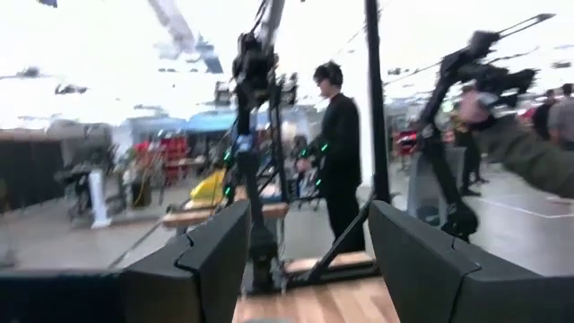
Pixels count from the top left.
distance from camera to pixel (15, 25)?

about 164.3 in

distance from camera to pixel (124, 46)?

about 193.9 in

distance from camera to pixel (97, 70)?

about 211.9 in

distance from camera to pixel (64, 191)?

about 220.4 in

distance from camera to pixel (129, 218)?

about 222.5 in

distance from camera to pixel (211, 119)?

about 235.7 in

